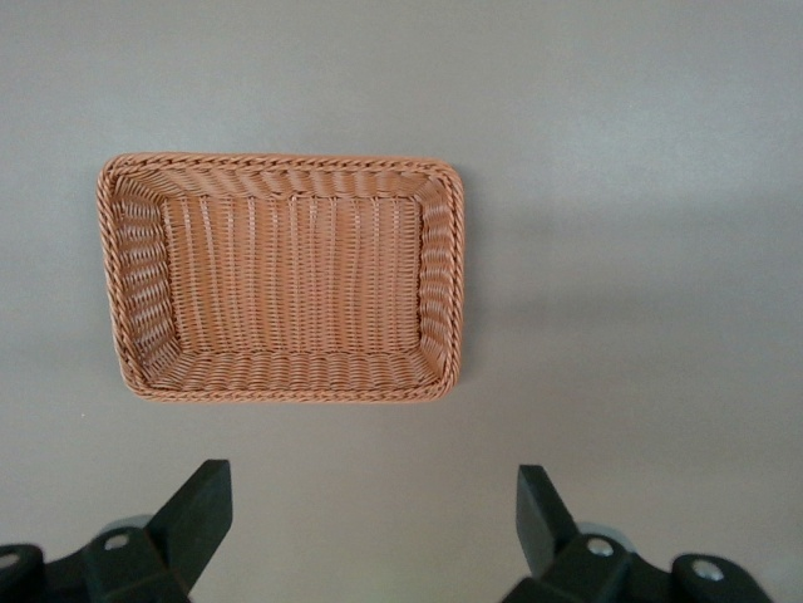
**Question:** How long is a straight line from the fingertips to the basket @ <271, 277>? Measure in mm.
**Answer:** ~405 mm

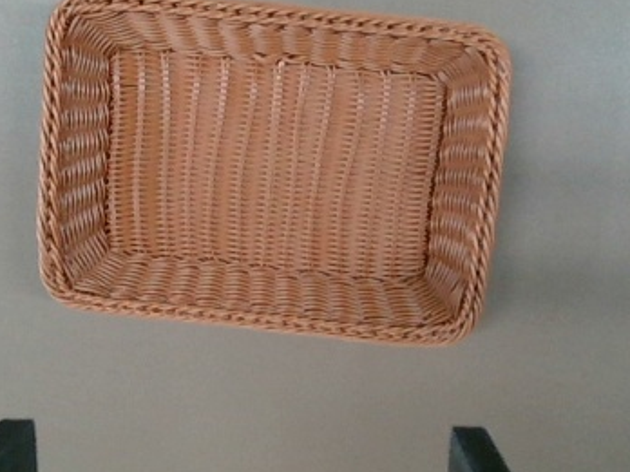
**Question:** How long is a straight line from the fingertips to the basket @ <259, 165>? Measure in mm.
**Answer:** ~432 mm

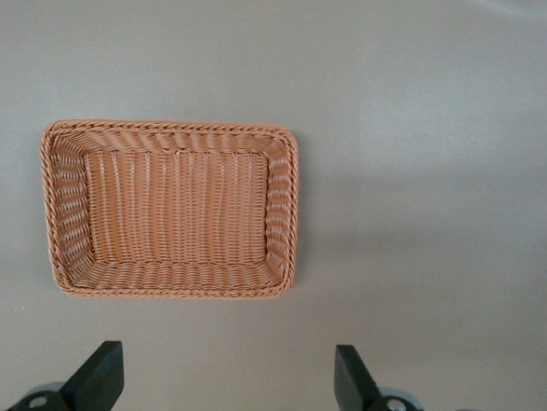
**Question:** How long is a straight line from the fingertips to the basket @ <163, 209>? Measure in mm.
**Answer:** ~422 mm

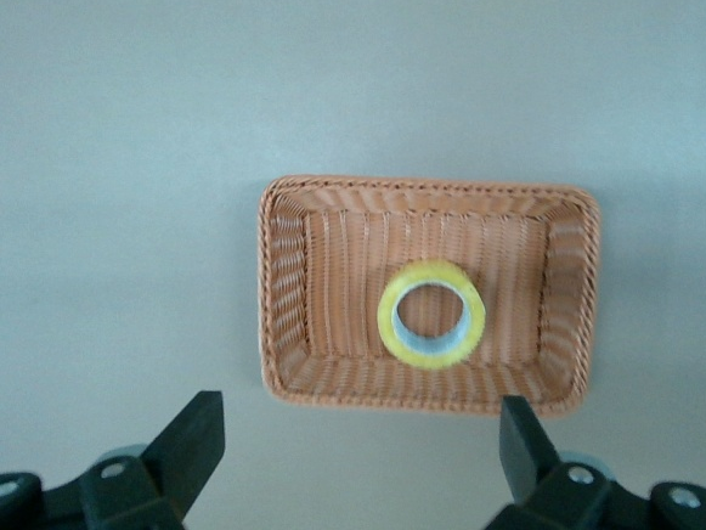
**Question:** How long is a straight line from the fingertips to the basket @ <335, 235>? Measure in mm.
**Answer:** ~385 mm

